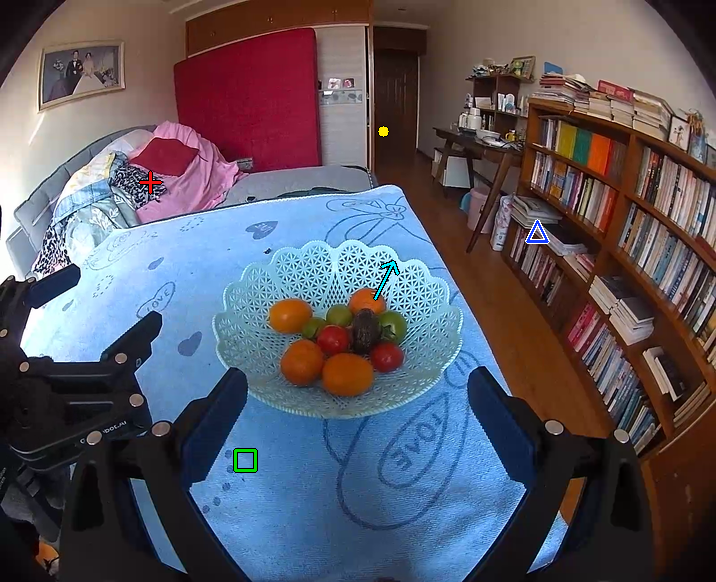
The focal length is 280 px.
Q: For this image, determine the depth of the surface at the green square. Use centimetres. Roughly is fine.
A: roughly 18 cm
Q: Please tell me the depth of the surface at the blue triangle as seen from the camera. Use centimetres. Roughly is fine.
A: roughly 133 cm
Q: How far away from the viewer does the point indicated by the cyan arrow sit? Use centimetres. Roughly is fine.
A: roughly 31 cm
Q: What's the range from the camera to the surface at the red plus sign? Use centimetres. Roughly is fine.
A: roughly 113 cm
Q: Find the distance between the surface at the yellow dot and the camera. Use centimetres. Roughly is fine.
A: roughly 466 cm
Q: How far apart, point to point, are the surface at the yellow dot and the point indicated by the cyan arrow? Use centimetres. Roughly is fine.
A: roughly 538 cm
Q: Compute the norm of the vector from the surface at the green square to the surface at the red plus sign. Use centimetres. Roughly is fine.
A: roughly 160 cm
